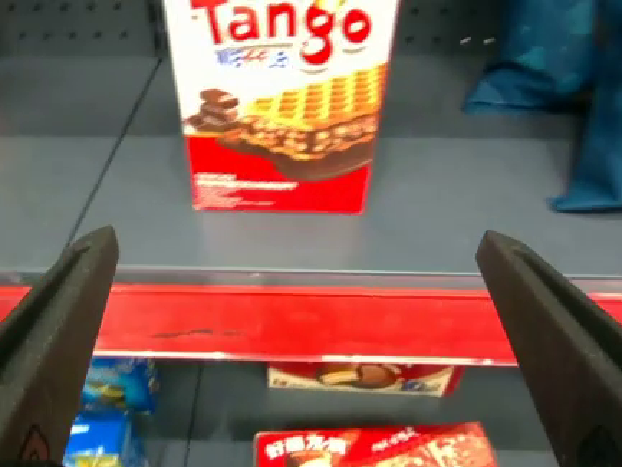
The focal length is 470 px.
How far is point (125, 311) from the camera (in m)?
0.26
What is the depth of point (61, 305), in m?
0.09
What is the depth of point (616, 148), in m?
0.27
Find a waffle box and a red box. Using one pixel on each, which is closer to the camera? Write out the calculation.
Waffle box: pixel (280, 62), depth ≈ 23.7 cm
Red box: pixel (382, 378), depth ≈ 67.3 cm
Compare the depths: 23.7 < 67.3
Closer: waffle box
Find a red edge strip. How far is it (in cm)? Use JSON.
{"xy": [191, 322], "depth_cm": 26.6}
